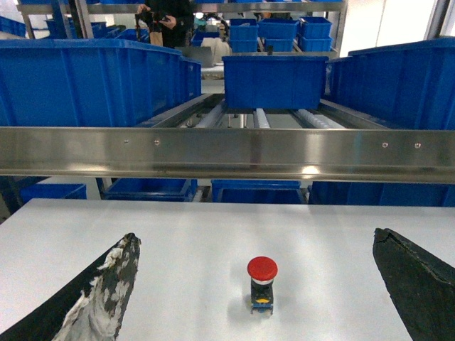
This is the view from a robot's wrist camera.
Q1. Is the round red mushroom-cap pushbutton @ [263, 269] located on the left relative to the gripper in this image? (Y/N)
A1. N.

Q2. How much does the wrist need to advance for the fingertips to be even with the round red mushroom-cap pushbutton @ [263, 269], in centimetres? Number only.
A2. 17.7

